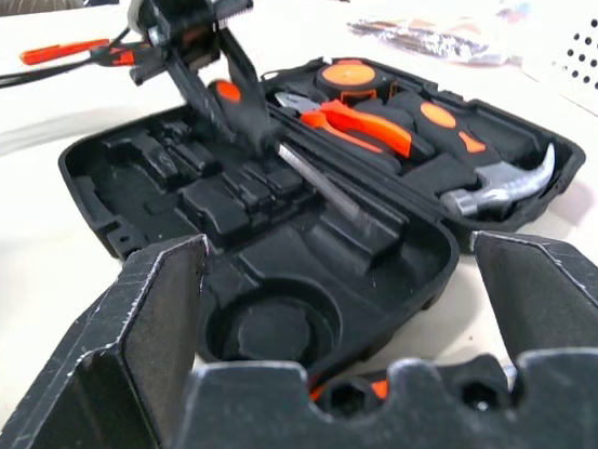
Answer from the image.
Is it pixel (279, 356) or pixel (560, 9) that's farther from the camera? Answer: pixel (560, 9)
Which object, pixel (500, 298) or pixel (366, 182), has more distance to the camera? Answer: pixel (366, 182)
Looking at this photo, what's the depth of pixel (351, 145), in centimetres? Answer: 28.8 cm
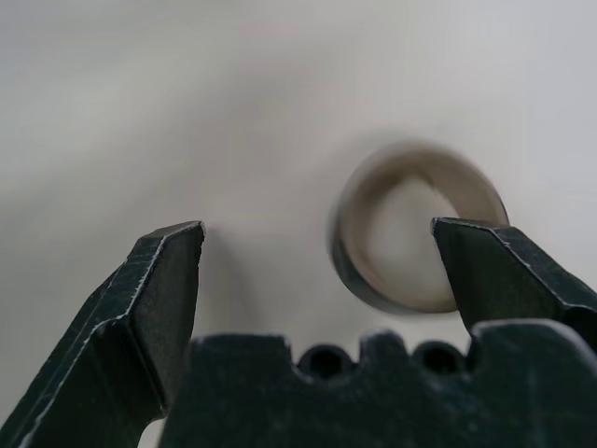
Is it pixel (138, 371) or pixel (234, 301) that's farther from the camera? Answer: pixel (234, 301)
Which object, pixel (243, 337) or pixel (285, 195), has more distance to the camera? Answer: pixel (285, 195)
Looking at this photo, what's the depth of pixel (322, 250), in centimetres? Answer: 11.1 cm
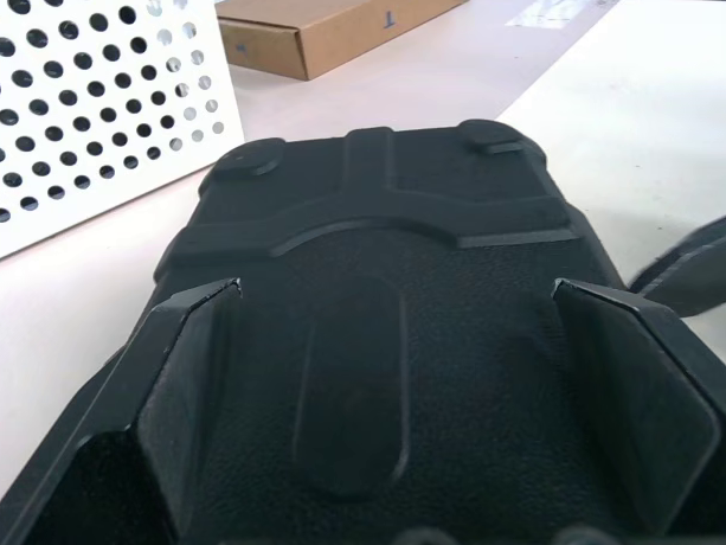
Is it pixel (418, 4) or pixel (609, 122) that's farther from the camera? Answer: pixel (418, 4)
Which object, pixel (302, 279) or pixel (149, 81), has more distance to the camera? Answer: pixel (149, 81)
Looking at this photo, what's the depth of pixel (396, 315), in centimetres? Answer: 10.4 cm
